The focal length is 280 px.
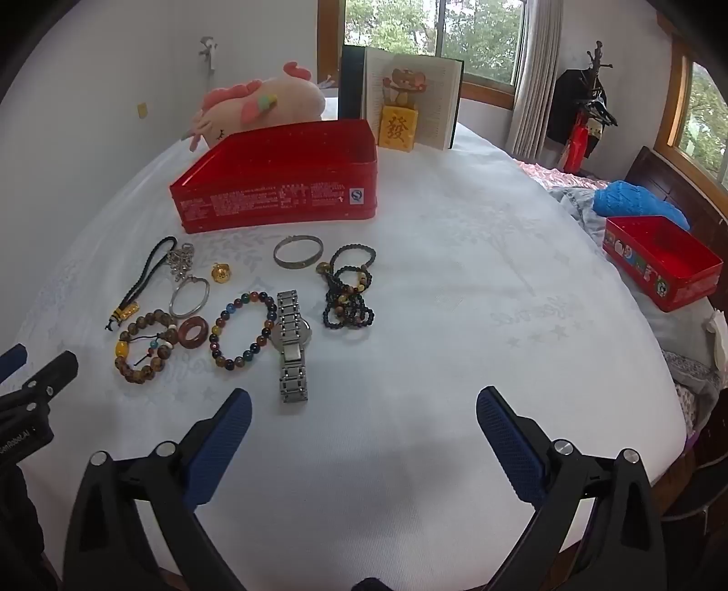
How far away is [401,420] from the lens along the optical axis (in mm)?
163

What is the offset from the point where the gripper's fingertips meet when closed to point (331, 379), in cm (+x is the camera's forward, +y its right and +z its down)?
(5.2, -2.2, 1.0)

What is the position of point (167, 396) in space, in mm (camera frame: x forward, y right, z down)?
(166, -147, 65)

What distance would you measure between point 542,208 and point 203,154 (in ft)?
2.39

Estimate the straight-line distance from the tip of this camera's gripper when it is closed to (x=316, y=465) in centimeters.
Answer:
6.3

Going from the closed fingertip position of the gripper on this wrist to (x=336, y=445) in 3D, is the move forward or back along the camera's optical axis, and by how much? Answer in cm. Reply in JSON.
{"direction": "forward", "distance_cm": 2.3}

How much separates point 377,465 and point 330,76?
2.04 m

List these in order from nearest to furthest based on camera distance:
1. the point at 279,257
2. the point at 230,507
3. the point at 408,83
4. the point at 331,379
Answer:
the point at 230,507, the point at 331,379, the point at 279,257, the point at 408,83

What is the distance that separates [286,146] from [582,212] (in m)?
0.80

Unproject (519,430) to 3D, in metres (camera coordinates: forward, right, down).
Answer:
(0.073, 0.050, 0.038)

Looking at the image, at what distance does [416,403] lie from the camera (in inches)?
6.66

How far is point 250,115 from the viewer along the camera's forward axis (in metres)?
0.41

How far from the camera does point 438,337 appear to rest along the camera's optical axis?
7.96 inches

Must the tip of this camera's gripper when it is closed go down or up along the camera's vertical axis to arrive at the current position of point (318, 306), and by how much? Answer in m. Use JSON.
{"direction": "up", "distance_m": 0.040}

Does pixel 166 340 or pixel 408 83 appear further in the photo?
pixel 408 83

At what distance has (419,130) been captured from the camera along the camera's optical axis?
492mm

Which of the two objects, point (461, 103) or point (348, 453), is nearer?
point (348, 453)

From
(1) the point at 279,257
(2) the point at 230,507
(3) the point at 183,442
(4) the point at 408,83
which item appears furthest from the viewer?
(4) the point at 408,83

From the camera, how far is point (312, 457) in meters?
0.15

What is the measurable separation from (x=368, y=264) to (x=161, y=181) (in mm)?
534

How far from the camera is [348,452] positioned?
150 mm

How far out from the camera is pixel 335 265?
25.4cm

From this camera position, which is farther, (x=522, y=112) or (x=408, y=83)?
(x=522, y=112)

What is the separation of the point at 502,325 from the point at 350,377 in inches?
5.07

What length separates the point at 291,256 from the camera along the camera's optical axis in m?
0.26

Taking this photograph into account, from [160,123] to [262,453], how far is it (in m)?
1.93

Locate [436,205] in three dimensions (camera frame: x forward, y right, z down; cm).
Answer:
(32.7, 9.2, -13.2)
